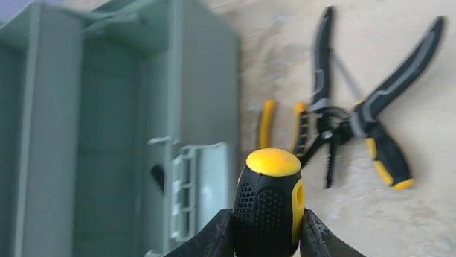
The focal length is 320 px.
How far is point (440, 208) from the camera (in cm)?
25.8
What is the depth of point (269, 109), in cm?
34.4
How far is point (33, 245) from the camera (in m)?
0.295
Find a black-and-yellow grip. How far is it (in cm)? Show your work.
Pixel: (388, 156)
Edge pixels: (370, 128), (406, 188)
Size in pixels = √((406 − 370)² + (188 − 128)²) = 70 px
Physical size ≈ 5.6 cm
Distance = focal length × physical size ÷ size in pixels = 320 × 5.6 ÷ 70 = 25.6 cm
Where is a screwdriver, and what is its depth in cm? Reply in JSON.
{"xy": [268, 212], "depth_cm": 12.5}
